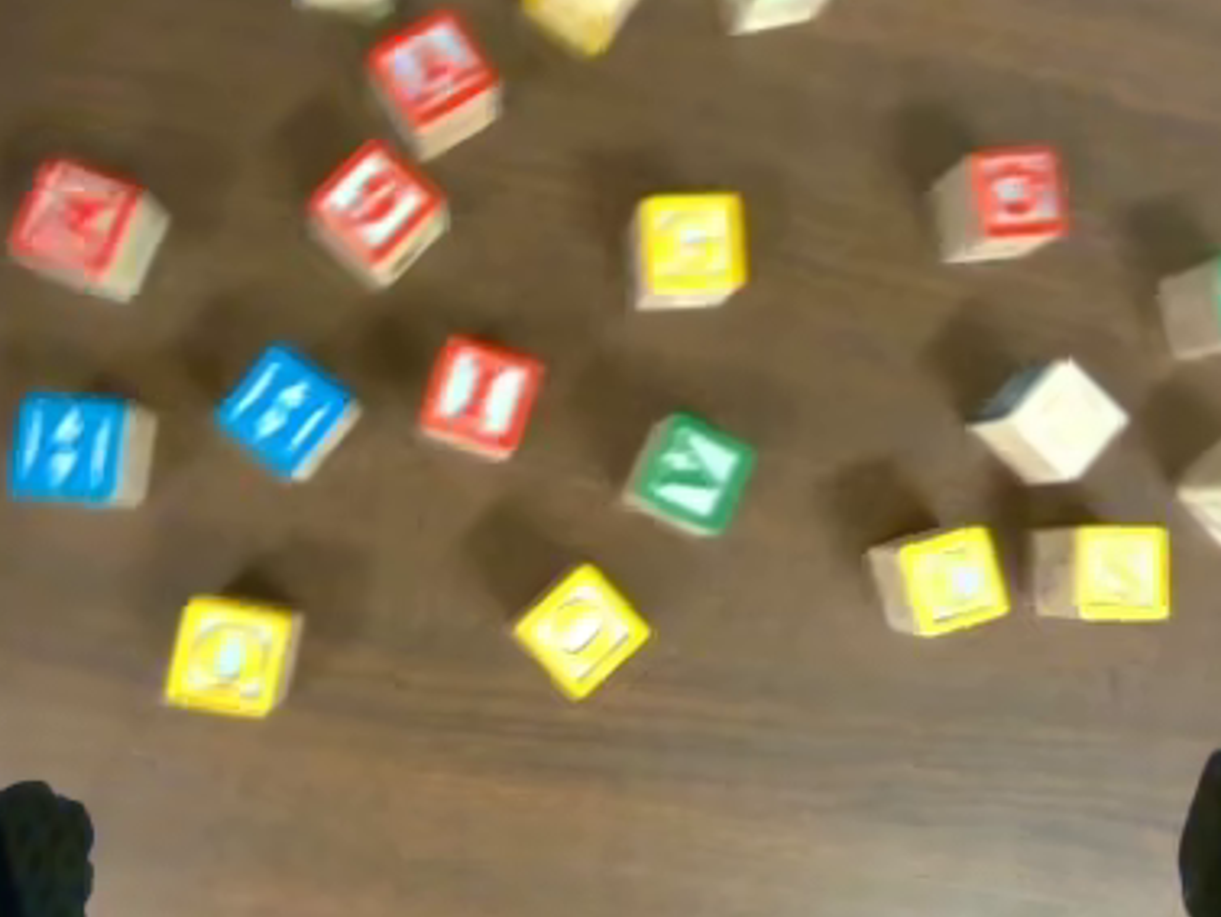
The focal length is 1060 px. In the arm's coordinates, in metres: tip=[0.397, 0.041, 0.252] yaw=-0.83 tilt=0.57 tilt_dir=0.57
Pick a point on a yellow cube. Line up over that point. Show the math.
Yellow cube: pixel (584, 630)
Going straight down, the gripper lands at: (511, 648)
Error right in the picture ≈ 0.022 m
Error up in the picture ≈ 0.007 m
Picture right, in the arm's axes = (cos(yaw), sin(yaw)) = (cos(-0.83), sin(-0.83)) = (0.675, -0.738)
Picture up, in the arm's axes = (-sin(yaw), cos(yaw)) = (0.738, 0.675)
Move = error right · picture right + error up · picture up = 0.022 · (0.675, -0.738) + 0.007 · (0.738, 0.675) = (0.020, -0.012) m
Goal = tip + move = (0.397, 0.041) + (0.020, -0.012) = (0.417, 0.029) m
Length of the move = √(0.020² + (-0.012)²) = 0.023 m
Lined up before moving (within 0.02 m)? 0.023 ≥ 0.02, so no
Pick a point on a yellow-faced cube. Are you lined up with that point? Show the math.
Yellow-faced cube: pixel (691, 225)
Going straight down, the gripper lands at: (511, 648)
Error right in the picture ≈ 0.055 m
Error up in the picture ≈ 0.138 m
Picture right, in the arm's axes = (cos(yaw), sin(yaw)) = (cos(-0.83), sin(-0.83)) = (0.675, -0.738)
Picture up, in the arm's axes = (-sin(yaw), cos(yaw)) = (0.738, 0.675)
Move = error right · picture right + error up · picture up = 0.055 · (0.675, -0.738) + 0.138 · (0.738, 0.675) = (0.139, 0.053) m
Goal = tip + move = (0.397, 0.041) + (0.139, 0.053) = (0.536, 0.094) m
Length of the move = √(0.139² + 0.053²) = 0.149 m
Lined up (within 0.02 m)? 0.149 ≥ 0.02, so no
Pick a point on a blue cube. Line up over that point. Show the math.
Blue cube: pixel (289, 413)
Going straight down, the gripper lands at: (511, 648)
Error right in the picture ≈ -0.070 m
Error up in the picture ≈ 0.072 m
Picture right, in the arm's axes = (cos(yaw), sin(yaw)) = (cos(-0.83), sin(-0.83)) = (0.675, -0.738)
Picture up, in the arm's axes = (-sin(yaw), cos(yaw)) = (0.738, 0.675)
Move = error right · picture right + error up · picture up = -0.070 · (0.675, -0.738) + 0.072 · (0.738, 0.675) = (0.006, 0.100) m
Goal = tip + move = (0.397, 0.041) + (0.006, 0.100) = (0.403, 0.141) m
Length of the move = √(0.006² + 0.100²) = 0.100 m
Lined up before moving (within 0.02 m)? 0.100 ≥ 0.02, so no
